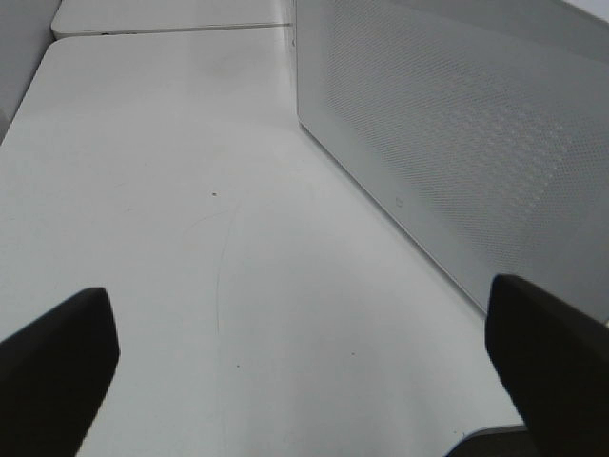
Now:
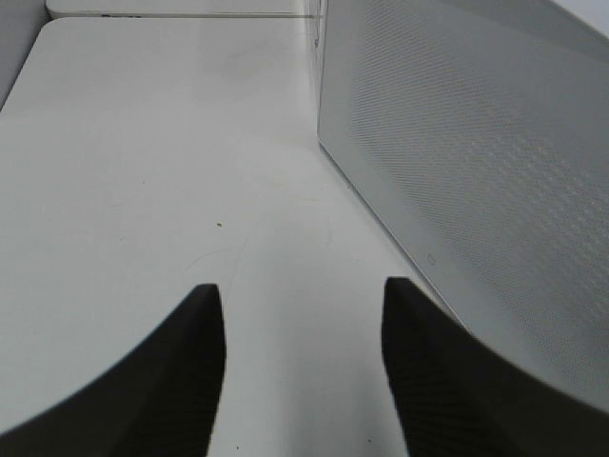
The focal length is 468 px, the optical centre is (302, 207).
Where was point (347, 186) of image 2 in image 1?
[326, 157]
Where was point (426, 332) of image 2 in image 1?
on the gripper
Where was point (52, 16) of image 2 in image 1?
[57, 37]
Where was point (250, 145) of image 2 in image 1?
[238, 129]
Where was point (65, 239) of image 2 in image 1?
[77, 213]
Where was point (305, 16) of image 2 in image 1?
[284, 25]
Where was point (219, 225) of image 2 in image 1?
[214, 194]
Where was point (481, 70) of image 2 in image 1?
[414, 17]
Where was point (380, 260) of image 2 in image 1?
[358, 215]
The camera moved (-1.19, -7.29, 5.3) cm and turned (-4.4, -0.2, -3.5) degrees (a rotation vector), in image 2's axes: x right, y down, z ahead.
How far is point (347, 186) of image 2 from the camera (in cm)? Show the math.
In image 1: (326, 157)
Lens distortion: small
With the camera's turn undone = (326, 157) rotated by (4.4, 0.2, 3.5) degrees = (332, 122)
Shift in y = 122 - 186 = -64 px
Pixels from centre = 122 - 207 = -85 px
Depth = (focal length * move down - pixels from centre * move ahead) / shift = (468 * (-7.29) - (-85) * 5.3) / (-64) = (-3411.72 - (-450.5)) / (-64) = -2961.22 / (-64) = 46.3 cm
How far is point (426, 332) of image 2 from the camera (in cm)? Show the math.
In image 1: it moves with the camera, so can't triangulate
Estimated depth: about 9.0 cm
